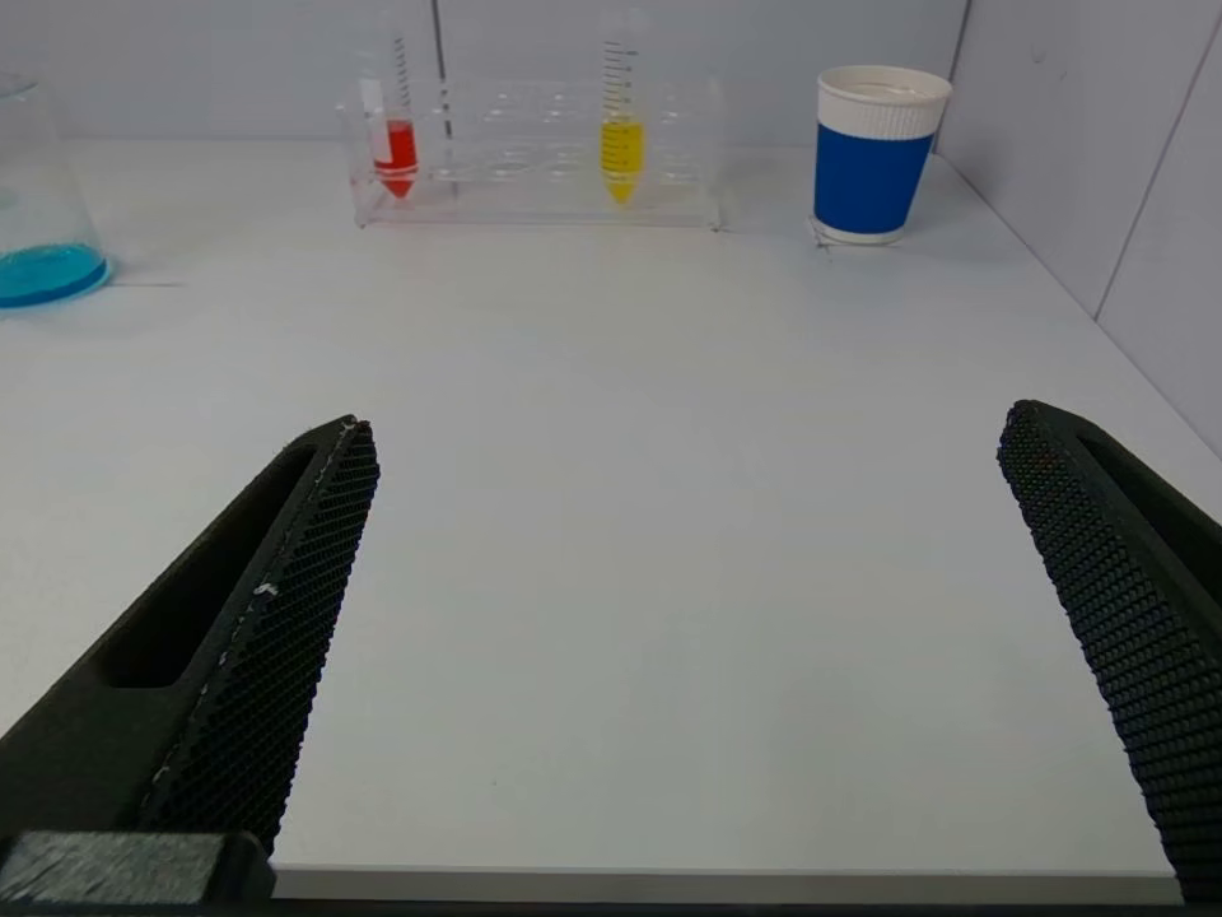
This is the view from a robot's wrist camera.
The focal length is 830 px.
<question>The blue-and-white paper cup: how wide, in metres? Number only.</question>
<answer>0.064</answer>
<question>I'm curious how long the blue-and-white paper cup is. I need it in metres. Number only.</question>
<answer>0.110</answer>
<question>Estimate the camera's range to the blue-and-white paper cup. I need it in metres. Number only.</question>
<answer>0.462</answer>
